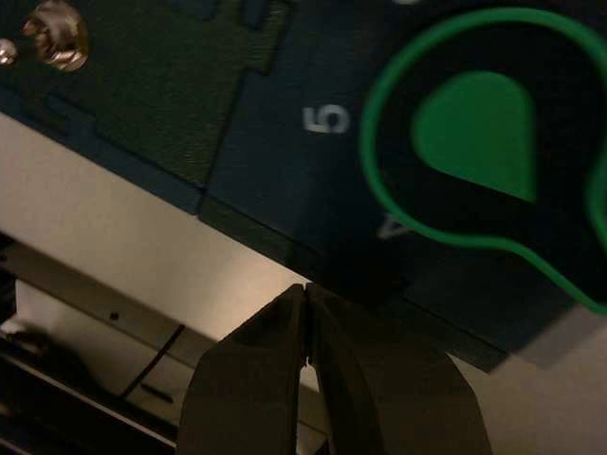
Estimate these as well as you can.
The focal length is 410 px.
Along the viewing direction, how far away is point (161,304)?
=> 275 mm
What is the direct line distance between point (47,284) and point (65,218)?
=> 216 mm
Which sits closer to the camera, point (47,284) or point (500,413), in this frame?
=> point (500,413)
